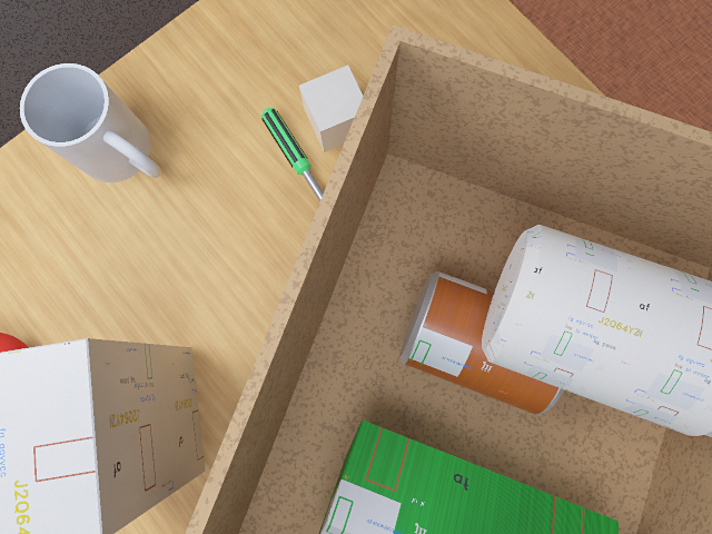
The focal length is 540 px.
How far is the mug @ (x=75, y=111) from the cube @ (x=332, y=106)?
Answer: 217 mm or so.
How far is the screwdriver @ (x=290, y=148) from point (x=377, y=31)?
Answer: 140 mm or so.
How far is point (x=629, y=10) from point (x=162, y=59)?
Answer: 1457 mm or so.
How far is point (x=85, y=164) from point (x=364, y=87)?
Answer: 242 mm or so.
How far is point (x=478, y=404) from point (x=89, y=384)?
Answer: 286 mm or so.
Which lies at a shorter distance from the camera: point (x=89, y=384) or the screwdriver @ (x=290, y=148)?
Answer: Point (x=89, y=384) is nearer the lens.
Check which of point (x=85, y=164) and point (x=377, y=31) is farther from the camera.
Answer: Point (x=377, y=31) sits farther back.
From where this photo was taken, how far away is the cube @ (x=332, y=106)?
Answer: Approximately 434 mm.
